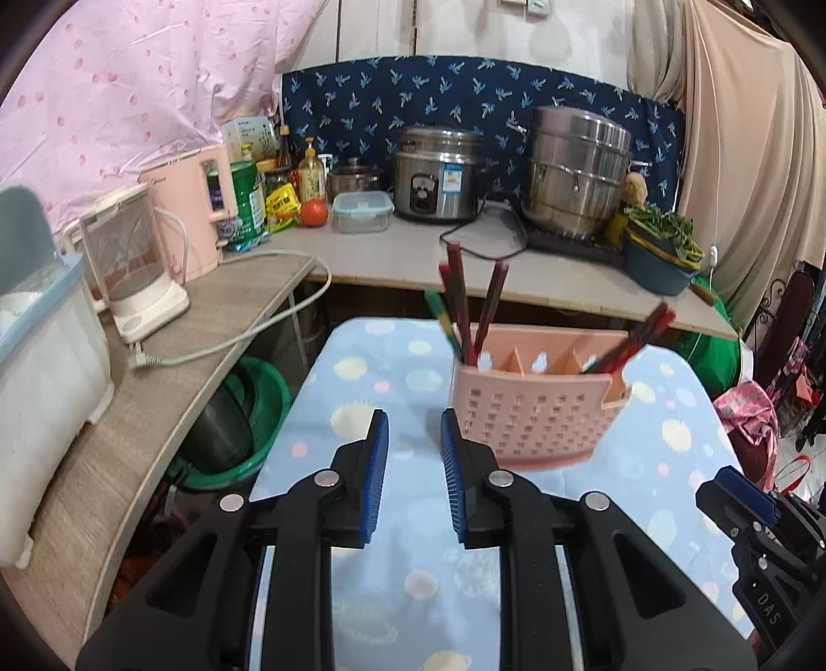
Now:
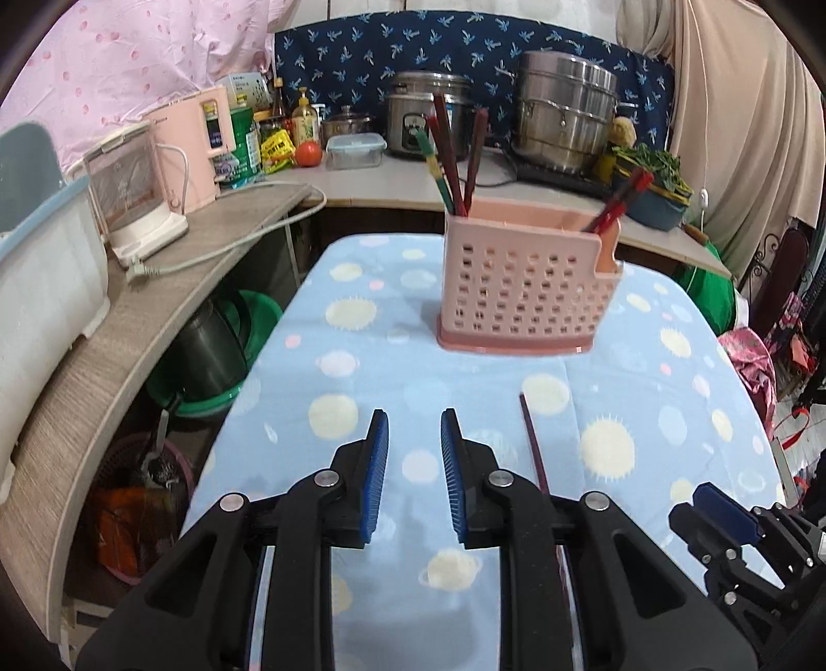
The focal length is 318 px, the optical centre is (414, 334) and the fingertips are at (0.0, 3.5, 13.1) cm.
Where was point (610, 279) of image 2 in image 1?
[616, 406]
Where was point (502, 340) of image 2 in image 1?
[504, 460]
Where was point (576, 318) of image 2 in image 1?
[580, 438]
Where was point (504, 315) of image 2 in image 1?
[508, 442]
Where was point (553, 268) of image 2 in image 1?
[560, 406]
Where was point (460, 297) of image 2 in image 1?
[465, 428]
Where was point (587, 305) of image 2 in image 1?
[591, 427]
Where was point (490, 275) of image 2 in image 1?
[496, 413]
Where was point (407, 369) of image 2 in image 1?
[410, 488]
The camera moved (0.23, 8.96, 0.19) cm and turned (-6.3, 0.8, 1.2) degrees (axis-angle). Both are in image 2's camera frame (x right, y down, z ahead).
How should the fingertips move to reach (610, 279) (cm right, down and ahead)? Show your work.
Same point in image 1: (616, 406)
Lens distortion: too large to triangulate
Estimated depth ≈ 26.1 cm
Right of the camera ≈ 18.9 cm
Down from the camera ≈ -5.3 cm
Offset = (right, down, depth) - fingertips = (18.9, -5.3, 26.1) - (0.0, 3.5, 13.1) = (18.9, -8.8, 13.0) cm
Between the fingers? no
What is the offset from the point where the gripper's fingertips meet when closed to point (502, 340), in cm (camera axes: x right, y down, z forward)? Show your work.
Same point in image 1: (504, 460)
Lens distortion: too large to triangulate
Estimated depth ≈ 32.1 cm
Right of the camera ≈ 9.2 cm
Down from the camera ≈ 0.6 cm
Offset = (right, down, depth) - fingertips = (9.2, 0.6, 32.1) - (0.0, 3.5, 13.1) = (9.2, -2.9, 19.0) cm
Between the fingers? no
